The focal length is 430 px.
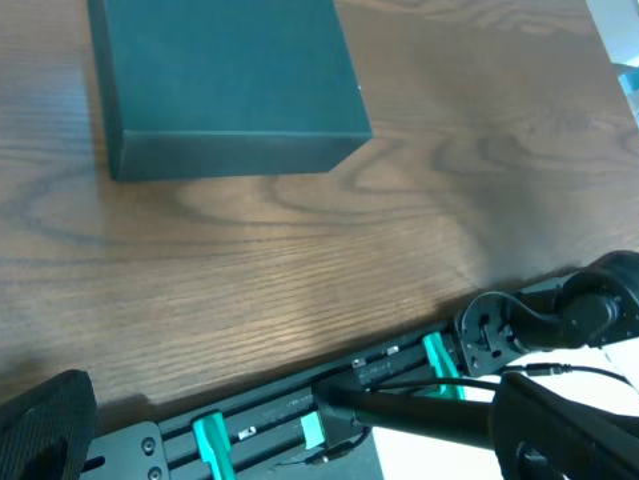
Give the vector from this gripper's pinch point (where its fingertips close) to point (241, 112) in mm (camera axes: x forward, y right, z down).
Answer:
(219, -50, -127)

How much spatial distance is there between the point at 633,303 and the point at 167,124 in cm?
39.8

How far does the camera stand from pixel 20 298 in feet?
0.941

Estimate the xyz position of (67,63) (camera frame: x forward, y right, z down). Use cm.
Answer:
(34.3, -20.9, -14.6)

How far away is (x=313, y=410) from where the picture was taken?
0.357 m

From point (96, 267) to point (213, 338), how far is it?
0.107 meters

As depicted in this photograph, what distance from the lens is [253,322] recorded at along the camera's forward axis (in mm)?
370

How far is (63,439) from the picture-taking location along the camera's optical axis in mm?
80

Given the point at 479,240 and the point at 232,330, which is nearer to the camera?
the point at 232,330

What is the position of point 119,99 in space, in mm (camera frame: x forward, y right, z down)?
(272, -130, -91)

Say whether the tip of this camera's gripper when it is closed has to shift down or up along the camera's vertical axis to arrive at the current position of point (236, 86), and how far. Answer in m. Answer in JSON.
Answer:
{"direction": "up", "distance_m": 0.148}

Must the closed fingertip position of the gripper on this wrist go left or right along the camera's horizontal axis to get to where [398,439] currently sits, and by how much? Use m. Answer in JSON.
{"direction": "right", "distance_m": 0.081}

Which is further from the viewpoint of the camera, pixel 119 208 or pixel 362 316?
pixel 362 316

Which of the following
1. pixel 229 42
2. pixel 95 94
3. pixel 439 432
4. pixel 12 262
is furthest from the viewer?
pixel 95 94

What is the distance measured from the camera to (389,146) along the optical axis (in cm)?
50.5

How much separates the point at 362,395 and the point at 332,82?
0.254m

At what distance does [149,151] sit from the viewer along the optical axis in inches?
11.62

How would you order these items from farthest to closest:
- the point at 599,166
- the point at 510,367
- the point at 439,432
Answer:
1. the point at 599,166
2. the point at 510,367
3. the point at 439,432

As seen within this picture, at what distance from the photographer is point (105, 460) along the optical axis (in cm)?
26.6

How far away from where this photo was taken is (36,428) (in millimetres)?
72

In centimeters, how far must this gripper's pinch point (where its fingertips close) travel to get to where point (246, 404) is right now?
25.9

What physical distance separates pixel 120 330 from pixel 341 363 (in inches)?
7.35

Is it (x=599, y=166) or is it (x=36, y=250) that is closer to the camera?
(x=36, y=250)

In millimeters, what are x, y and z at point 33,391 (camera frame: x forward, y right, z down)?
(76, -53, 28)

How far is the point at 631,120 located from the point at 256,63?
811 mm

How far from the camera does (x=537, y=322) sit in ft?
1.489

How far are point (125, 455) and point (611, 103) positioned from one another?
0.935 m
